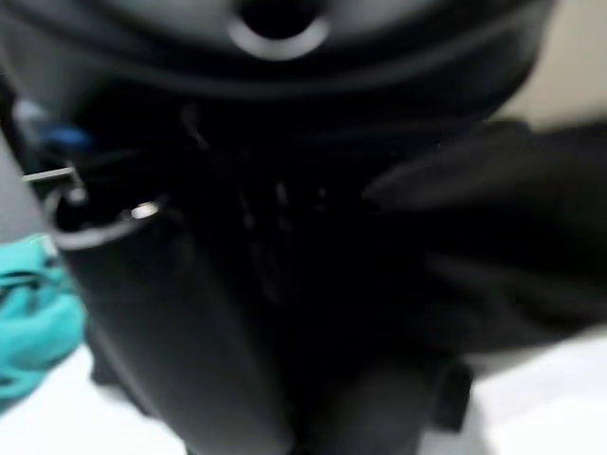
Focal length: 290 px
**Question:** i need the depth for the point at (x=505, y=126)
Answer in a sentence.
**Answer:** The estimated depth of the point at (x=505, y=126) from the camera is 6.7cm.

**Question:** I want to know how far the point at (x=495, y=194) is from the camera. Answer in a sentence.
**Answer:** The depth at the point at (x=495, y=194) is 7.7cm.

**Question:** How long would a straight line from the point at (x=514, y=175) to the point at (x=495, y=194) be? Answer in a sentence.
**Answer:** Measured point to point, the point at (x=514, y=175) and the point at (x=495, y=194) are 0.6cm apart.

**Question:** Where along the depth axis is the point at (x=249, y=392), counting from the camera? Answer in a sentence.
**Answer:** The range from the camera to the point at (x=249, y=392) is 6.9cm.

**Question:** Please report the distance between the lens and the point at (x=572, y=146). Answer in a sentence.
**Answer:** From where the picture was taken, the point at (x=572, y=146) is about 6.6cm away.

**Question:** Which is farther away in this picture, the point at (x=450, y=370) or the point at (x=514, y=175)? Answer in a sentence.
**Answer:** Of the point at (x=450, y=370) and the point at (x=514, y=175), the one farther from the camera is the point at (x=450, y=370).

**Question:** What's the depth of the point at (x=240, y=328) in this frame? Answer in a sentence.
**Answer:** Along the camera's viewing axis, the point at (x=240, y=328) is 6.3cm out.

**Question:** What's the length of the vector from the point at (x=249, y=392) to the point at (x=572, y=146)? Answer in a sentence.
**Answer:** A string stretched from the point at (x=249, y=392) to the point at (x=572, y=146) would measure 9.5cm.

